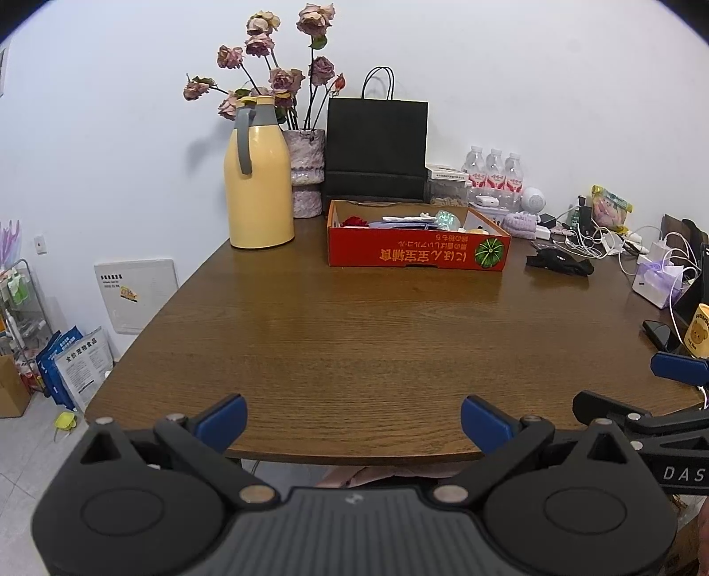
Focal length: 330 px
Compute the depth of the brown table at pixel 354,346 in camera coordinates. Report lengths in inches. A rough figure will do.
About 15 inches.

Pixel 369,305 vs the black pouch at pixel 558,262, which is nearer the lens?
Pixel 369,305.

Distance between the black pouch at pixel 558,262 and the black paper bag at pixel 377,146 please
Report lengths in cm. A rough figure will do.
About 51 centimetres.

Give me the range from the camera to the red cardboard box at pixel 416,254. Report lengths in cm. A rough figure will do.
About 55 centimetres.

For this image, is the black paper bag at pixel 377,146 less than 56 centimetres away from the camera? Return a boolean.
False

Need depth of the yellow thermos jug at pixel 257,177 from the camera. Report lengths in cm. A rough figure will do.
About 56 centimetres.

